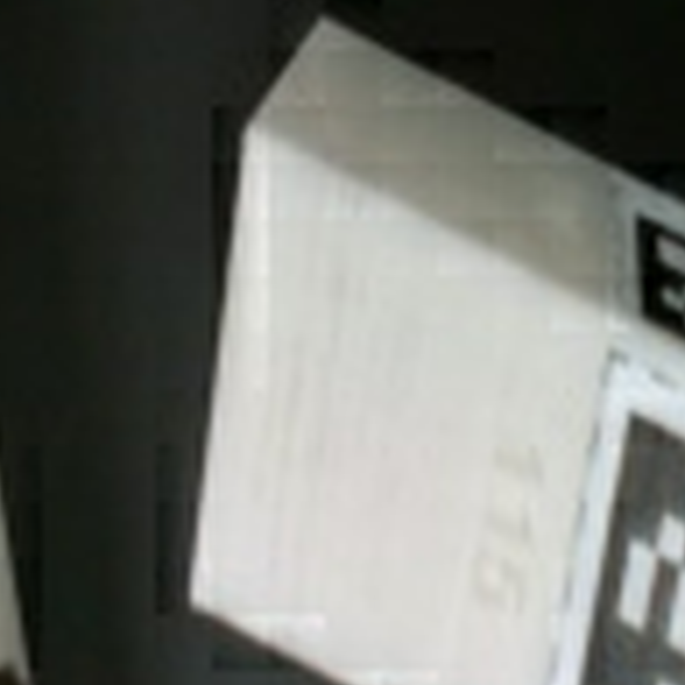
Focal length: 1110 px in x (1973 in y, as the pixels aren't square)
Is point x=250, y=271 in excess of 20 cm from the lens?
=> No
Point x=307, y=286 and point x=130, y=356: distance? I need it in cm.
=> 4.8
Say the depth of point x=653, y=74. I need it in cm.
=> 12.8
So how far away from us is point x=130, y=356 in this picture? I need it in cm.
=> 15.0
